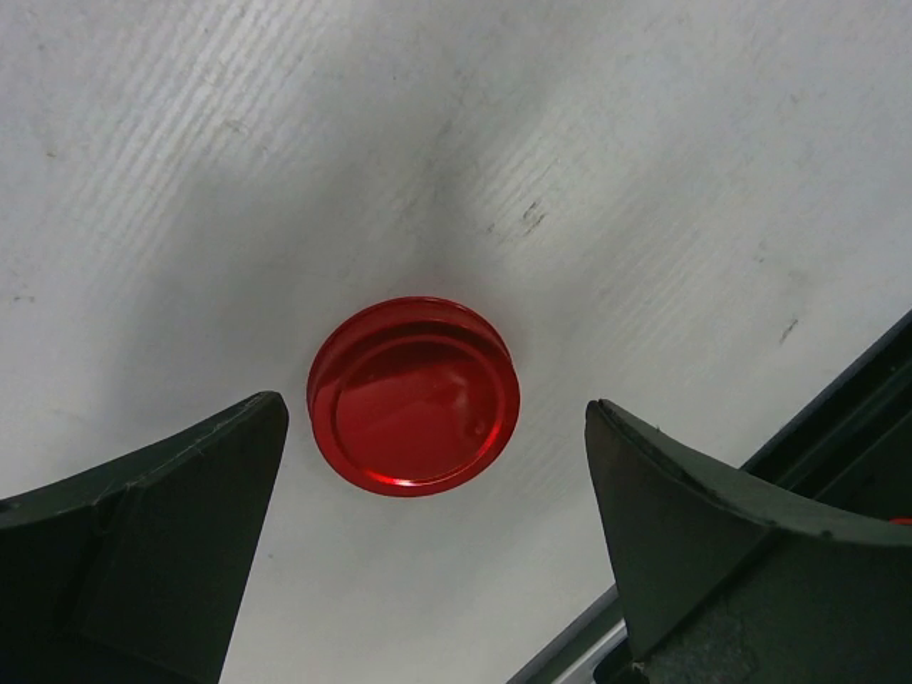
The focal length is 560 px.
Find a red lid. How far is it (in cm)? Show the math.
Position in the image: (413, 396)
Edges: (312, 426), (512, 366)
Span in pixels = √((512 - 312)² + (426 - 366)²) = 209 px
Actual span ≈ 6.0 cm
Distance = focal length × actual span / span in pixels = 560 × 6.0 / 209 = 16.1 cm
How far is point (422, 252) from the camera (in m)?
0.158
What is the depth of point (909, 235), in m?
0.189
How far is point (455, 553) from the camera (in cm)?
20.8
